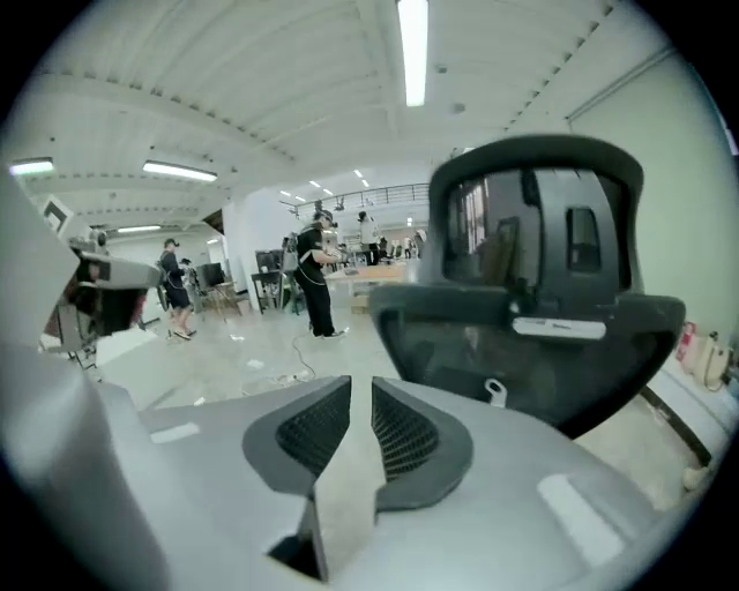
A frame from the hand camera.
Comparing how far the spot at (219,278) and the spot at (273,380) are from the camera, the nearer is the spot at (273,380).
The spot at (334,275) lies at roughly 224 centimetres from the camera.
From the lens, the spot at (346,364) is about 163 centimetres away.
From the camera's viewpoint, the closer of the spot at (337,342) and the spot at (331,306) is the spot at (337,342).
